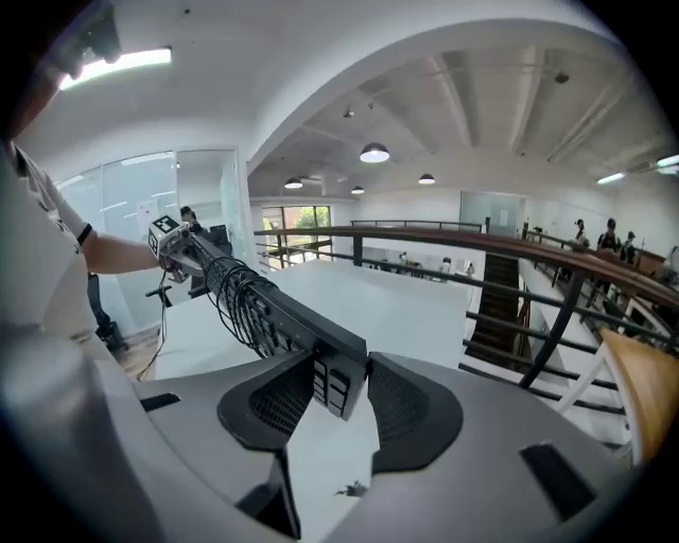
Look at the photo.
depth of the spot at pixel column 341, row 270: 89.0cm
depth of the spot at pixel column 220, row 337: 40.7cm
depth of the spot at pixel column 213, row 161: 166.4cm
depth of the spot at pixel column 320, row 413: 21.5cm
